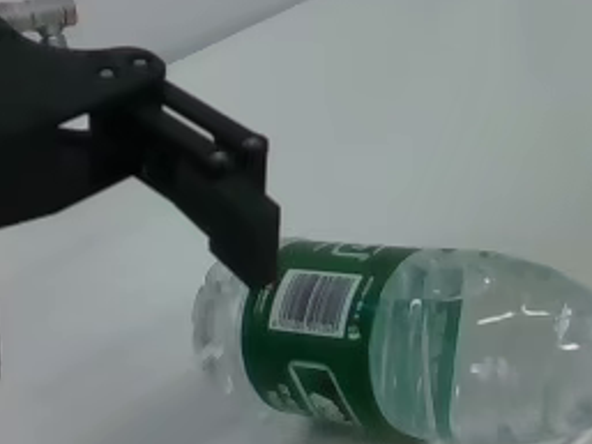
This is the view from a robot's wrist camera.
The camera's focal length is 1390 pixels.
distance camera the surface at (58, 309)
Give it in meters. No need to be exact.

0.62

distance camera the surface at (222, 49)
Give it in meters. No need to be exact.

0.87

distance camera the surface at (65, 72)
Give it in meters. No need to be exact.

0.34

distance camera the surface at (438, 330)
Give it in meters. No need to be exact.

0.41

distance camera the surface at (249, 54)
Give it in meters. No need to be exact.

0.85

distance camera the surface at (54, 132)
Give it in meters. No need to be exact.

0.32

